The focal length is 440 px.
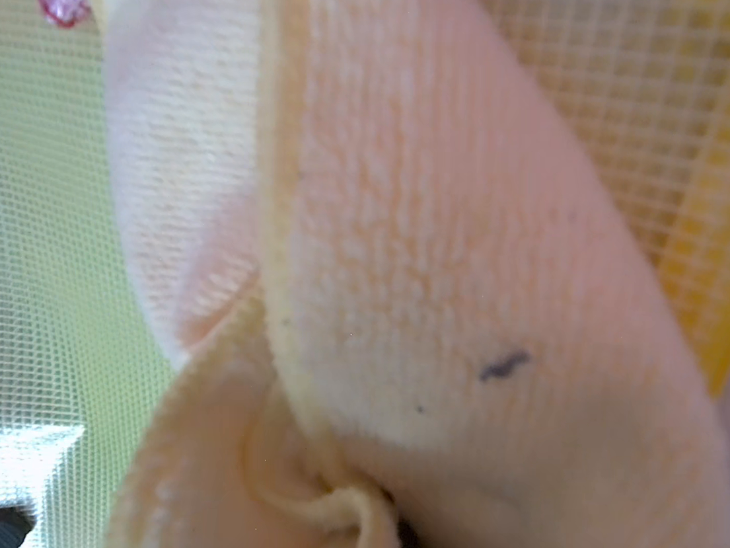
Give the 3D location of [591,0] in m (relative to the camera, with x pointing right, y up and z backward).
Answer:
(0.030, 0.033, -0.057)

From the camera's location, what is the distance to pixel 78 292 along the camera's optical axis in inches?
5.94

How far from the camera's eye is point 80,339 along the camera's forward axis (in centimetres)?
15.9

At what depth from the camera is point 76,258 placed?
14.6 centimetres

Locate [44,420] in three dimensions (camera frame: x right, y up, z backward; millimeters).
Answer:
(-123, -53, -179)

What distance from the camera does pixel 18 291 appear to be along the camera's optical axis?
0.165 meters

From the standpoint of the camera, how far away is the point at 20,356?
0.173m

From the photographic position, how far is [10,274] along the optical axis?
0.164 meters

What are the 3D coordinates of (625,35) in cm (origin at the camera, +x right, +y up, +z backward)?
(3.4, 2.9, -5.7)

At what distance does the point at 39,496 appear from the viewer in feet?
0.638

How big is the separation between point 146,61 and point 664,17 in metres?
0.082

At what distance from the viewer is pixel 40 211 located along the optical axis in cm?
14.9

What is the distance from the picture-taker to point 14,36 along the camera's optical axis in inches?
5.39
